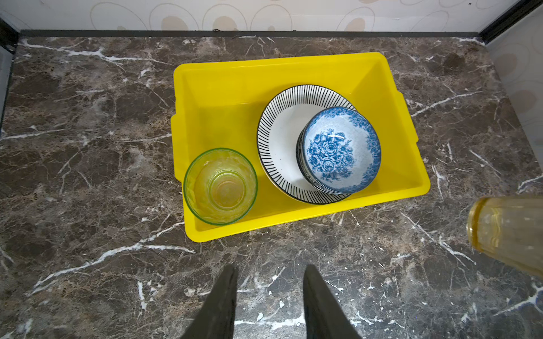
Question: Which horizontal direction in the frame leads the blue flowered bowl @ [338, 147] to the yellow plastic bin @ [225, 93]?
Answer: left

Question: Vertical direction only, in the image: which way is the blue flowered bowl @ [338, 147] from the yellow plastic bin @ [225, 93], up or down?
Answer: down

Question: Determine whether a 20cm forward translation of the gripper moves the fingertips beyond the point level with the yellow plastic bin @ [225, 93]. Answer yes or no.
Answer: no

